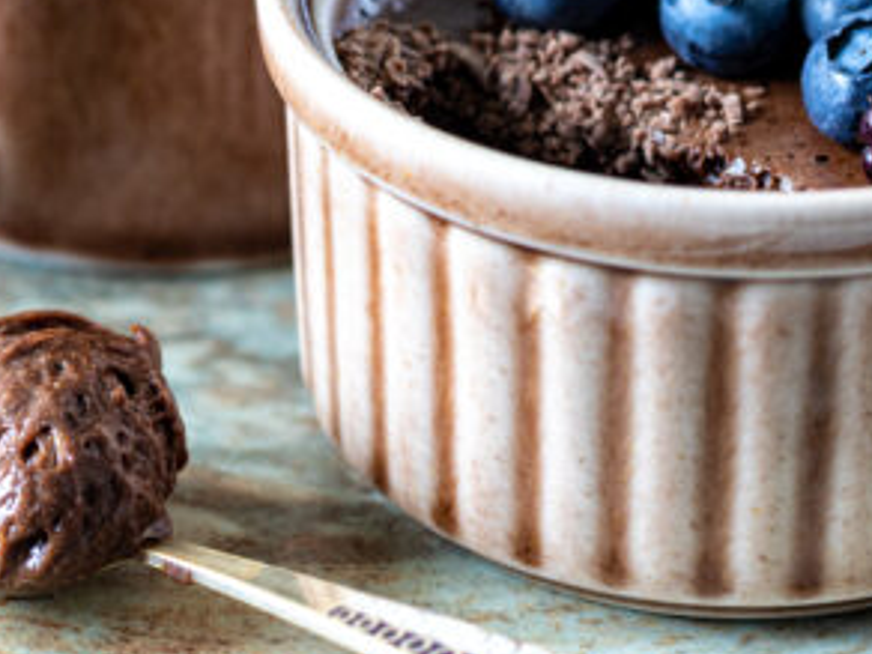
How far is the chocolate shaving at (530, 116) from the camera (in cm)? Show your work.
Endpoints: (339, 57), (748, 124)
Real size ≈ 4.2 cm
Apparent size = √((748 − 339)² + (124 − 57)²) = 414 px
Focal length ≈ 4880 px
Depth = focal length × real size / apparent size = 4880 × 4.2 / 414 = 49.5 cm
